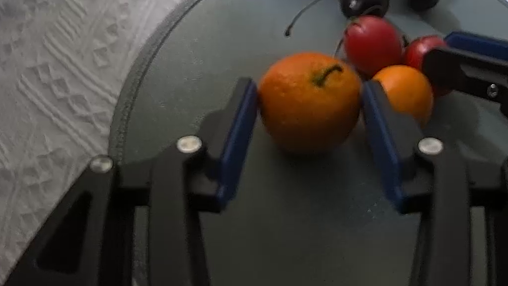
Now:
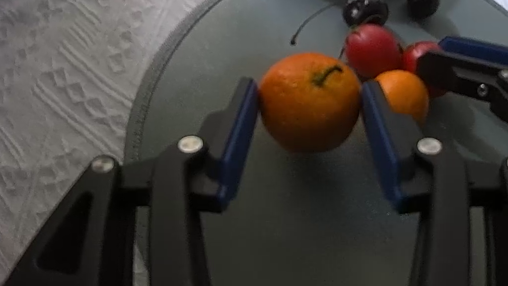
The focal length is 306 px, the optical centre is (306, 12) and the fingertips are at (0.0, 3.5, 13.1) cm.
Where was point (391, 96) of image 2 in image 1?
[393, 94]
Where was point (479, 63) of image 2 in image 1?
[490, 61]
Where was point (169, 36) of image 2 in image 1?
[156, 29]
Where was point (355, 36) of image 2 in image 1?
[355, 27]
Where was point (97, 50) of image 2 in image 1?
[82, 44]
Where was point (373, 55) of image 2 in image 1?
[373, 49]
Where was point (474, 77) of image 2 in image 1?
[484, 76]
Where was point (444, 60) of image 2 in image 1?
[451, 58]
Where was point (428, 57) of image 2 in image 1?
[434, 54]
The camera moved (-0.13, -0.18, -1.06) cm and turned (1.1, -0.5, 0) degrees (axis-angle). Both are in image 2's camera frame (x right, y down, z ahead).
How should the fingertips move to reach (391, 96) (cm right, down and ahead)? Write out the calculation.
Same point in image 1: (393, 94)
Lens distortion: small
Without the rotation = (393, 94) rotated by (-1.1, 0.5, 0) degrees = (396, 101)
Parallax in x = 396 − 391 = 5 px, too small to triangulate
Estimated depth ≈ 13.5 cm
Right of the camera ≈ 4.0 cm
Down from the camera ≈ 3.9 cm
From the fingertips = (right, down, depth) − fingertips = (4.0, 3.9, 13.5) − (0.0, 3.5, 13.1) = (4.0, 0.4, 0.4) cm
Between the fingers? maybe
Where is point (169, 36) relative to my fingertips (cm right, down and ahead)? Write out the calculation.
Same point in image 1: (156, 29)
Lens distortion: too large to triangulate
Estimated depth ≈ 17.0 cm
Right of the camera ≈ -8.3 cm
Down from the camera ≈ 1.5 cm
From the fingertips = (right, down, depth) − fingertips = (-8.3, 1.5, 17.0) − (0.0, 3.5, 13.1) = (-8.3, -2.0, 3.9) cm
Between the fingers? no
